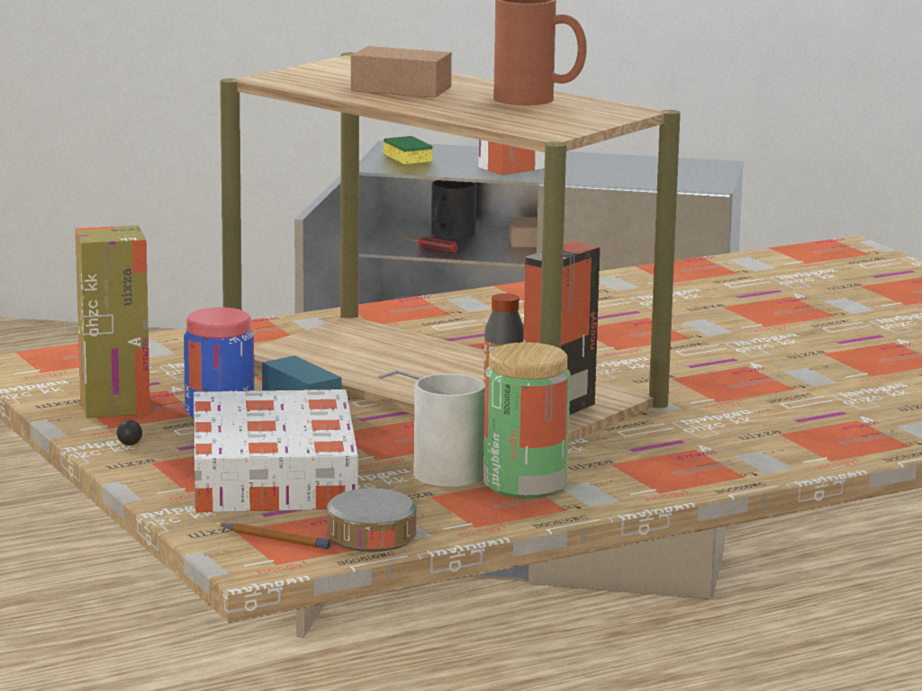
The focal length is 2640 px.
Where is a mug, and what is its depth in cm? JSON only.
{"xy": [448, 429], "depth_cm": 263.9}
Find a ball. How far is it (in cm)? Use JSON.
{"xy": [129, 432], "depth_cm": 274.3}
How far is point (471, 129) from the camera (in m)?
2.724
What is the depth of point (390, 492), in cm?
254.0
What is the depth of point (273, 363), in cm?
288.2
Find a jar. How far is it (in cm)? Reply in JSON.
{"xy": [217, 353], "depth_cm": 280.0}
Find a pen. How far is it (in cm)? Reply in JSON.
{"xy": [277, 534], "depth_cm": 250.7}
